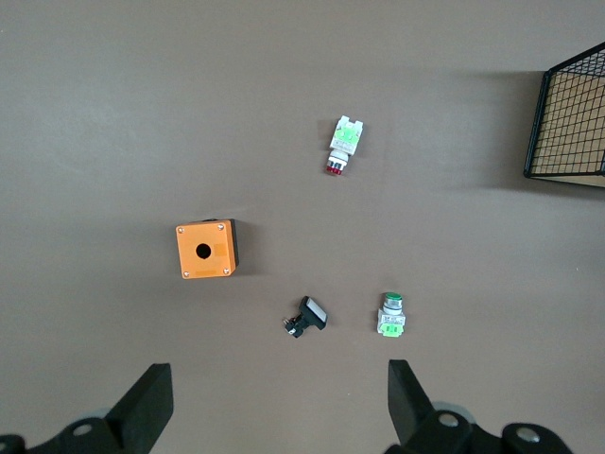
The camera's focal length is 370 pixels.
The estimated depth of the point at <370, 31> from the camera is 53.2 centimetres.
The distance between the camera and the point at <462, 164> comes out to 55.6 centimetres.
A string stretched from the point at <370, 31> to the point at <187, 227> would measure 38.7 centimetres.
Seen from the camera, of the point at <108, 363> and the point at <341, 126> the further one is the point at <108, 363>.
